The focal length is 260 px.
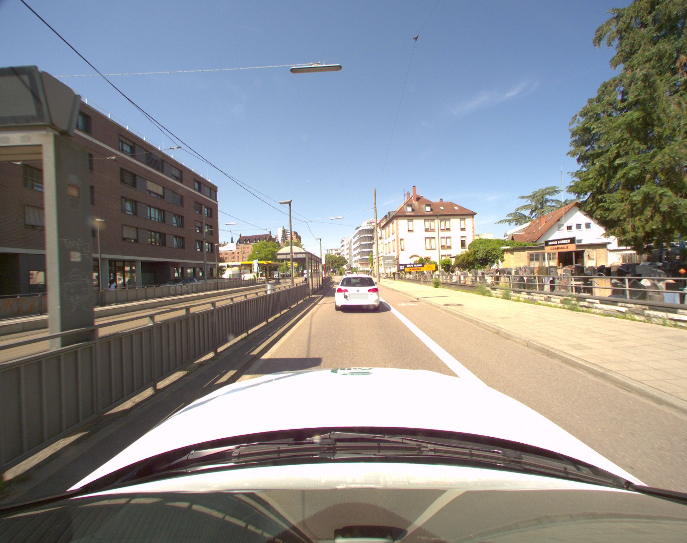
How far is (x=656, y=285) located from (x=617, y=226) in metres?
2.36

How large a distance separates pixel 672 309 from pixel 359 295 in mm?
7333

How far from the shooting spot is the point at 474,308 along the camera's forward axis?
30.7 ft

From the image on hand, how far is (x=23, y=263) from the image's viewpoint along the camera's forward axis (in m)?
18.4

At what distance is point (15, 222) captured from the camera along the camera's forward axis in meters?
17.9

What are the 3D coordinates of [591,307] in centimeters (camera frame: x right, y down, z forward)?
(671, 102, 711)

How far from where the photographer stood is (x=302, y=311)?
31.3 feet

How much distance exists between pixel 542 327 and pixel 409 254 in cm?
4190

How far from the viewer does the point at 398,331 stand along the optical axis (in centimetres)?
651

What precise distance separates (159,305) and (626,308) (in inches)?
795

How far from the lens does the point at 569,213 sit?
1082 centimetres

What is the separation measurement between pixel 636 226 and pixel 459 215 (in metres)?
43.0

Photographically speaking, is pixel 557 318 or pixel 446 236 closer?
pixel 557 318

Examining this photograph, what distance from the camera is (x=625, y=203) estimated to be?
8.12 metres

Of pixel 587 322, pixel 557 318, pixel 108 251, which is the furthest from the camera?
pixel 108 251

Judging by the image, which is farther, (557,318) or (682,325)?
(557,318)

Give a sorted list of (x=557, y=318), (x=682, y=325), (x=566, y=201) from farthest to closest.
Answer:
(x=566, y=201) → (x=557, y=318) → (x=682, y=325)

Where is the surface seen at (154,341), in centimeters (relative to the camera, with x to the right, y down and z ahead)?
(-243, 89, 323)

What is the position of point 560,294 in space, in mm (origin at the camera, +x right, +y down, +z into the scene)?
(6655, 745, 8061)

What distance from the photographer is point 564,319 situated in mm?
6654

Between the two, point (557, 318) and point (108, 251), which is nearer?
point (557, 318)

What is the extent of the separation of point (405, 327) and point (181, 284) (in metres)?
22.8

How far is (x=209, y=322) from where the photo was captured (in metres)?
4.49
